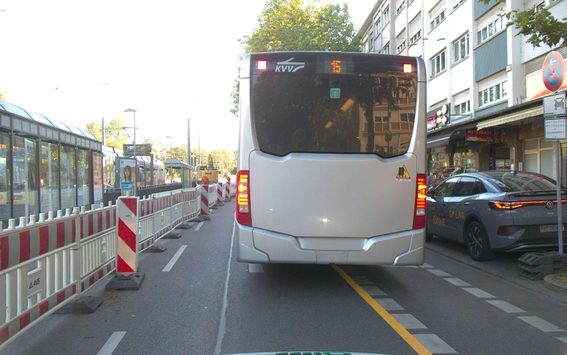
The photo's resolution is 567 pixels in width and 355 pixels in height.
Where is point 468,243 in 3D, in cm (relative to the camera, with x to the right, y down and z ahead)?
(354, 128, 935)

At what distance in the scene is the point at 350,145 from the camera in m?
6.11

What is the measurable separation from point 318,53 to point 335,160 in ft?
4.27

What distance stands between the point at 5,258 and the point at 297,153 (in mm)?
3877

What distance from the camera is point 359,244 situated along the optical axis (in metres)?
6.11

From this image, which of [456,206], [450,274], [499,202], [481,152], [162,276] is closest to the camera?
[162,276]

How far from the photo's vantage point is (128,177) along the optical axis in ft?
72.6

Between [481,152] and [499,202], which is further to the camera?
[481,152]

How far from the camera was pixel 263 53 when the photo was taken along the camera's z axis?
19.9ft

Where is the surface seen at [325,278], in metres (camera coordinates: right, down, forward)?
(0.55, 1.45, 6.98)

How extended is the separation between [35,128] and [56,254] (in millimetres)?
7042

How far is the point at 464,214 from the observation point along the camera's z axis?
368 inches

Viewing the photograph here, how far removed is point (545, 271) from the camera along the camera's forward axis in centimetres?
726

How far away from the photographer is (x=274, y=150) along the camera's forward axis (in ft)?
19.8

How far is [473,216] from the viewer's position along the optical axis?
29.8 ft

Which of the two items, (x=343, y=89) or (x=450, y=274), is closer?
(x=343, y=89)

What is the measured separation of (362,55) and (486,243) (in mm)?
4466

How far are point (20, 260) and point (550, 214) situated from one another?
7842mm

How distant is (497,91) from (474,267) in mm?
14917

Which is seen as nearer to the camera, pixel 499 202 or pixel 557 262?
pixel 557 262

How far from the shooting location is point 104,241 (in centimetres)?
655

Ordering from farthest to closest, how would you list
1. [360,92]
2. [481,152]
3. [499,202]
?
[481,152] → [499,202] → [360,92]

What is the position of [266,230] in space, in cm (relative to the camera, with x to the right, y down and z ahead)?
(-27, 68, 607)
